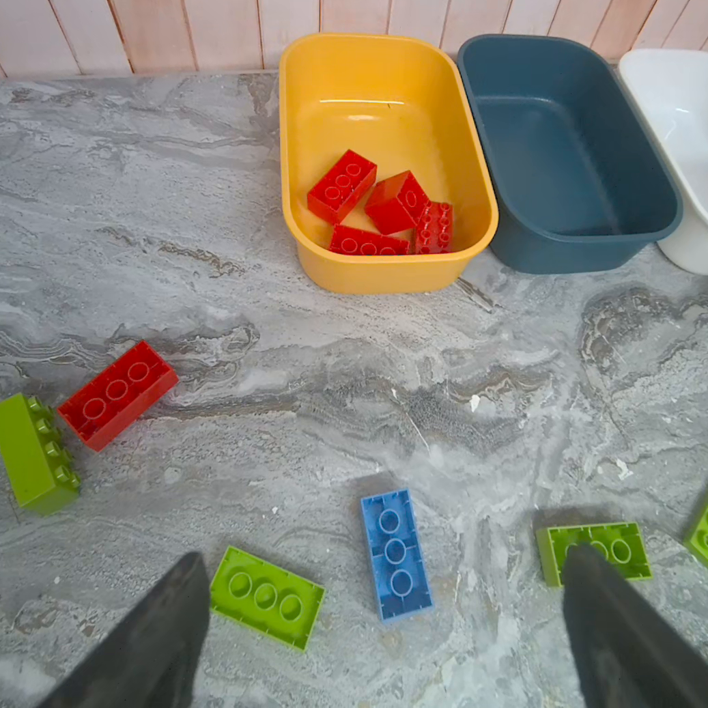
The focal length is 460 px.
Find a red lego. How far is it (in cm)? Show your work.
Location: (128, 388)
Opposite edges: (101, 373), (137, 417)
Span in pixels = √((137 - 101)² + (417 - 373)²) = 57 px
Actual span ≈ 3.8 cm
Distance from the camera = focal length × actual span / span in pixels = 460 × 3.8 / 57 = 30.7 cm
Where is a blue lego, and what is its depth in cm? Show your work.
Location: (388, 510)
Opposite edges: (371, 561), (421, 550)
Span in pixels = √((421 - 371)² + (561 - 550)²) = 51 px
Actual span ≈ 3.1 cm
Distance from the camera = focal length × actual span / span in pixels = 460 × 3.1 / 51 = 28.0 cm
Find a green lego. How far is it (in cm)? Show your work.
Location: (37, 461)
Opposite edges: (11, 397), (56, 510)
Span in pixels = √((56 - 11)² + (510 - 397)²) = 122 px
Actual span ≈ 6.9 cm
Distance from the camera = focal length × actual span / span in pixels = 460 × 6.9 / 122 = 26.0 cm
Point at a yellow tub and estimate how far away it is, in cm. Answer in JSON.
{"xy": [374, 97], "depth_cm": 47.5}
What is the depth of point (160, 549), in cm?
28.0
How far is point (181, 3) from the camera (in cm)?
45.0
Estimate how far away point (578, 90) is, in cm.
49.3
